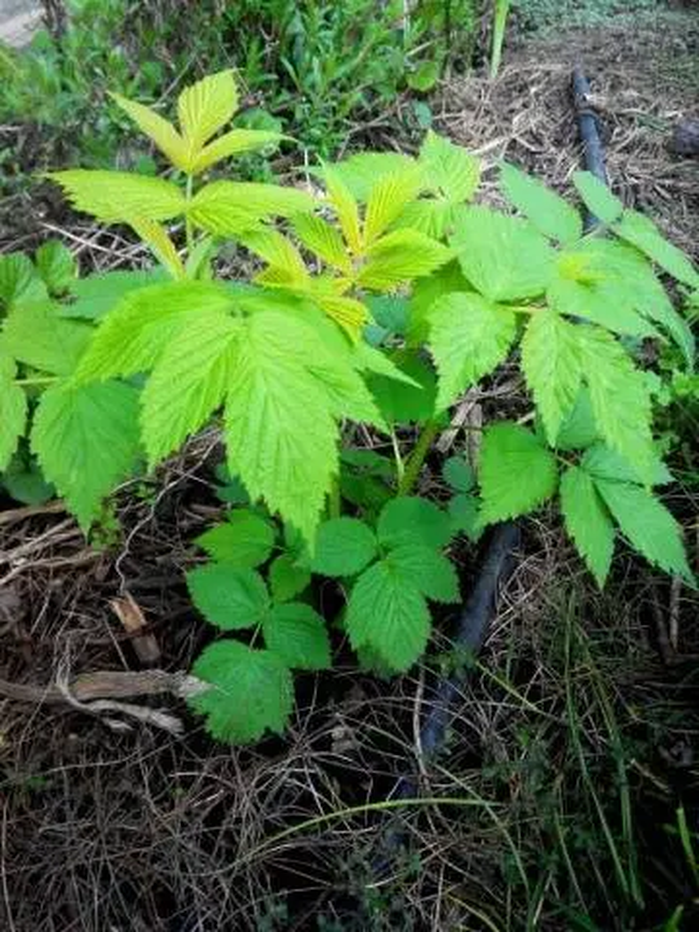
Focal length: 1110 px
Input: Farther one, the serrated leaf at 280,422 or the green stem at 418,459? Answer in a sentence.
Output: From the camera's viewpoint, the farther of the serrated leaf at 280,422 and the green stem at 418,459 is the green stem.
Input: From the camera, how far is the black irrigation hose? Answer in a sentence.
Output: Along the camera's viewing axis, the black irrigation hose is 72.5cm out.
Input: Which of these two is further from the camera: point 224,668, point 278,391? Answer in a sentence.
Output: Between point 224,668 and point 278,391, the greater distance from the camera belongs to point 224,668.
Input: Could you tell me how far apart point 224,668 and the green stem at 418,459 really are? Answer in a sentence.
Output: As the crow flies, point 224,668 to the green stem at 418,459 is 16.4cm.
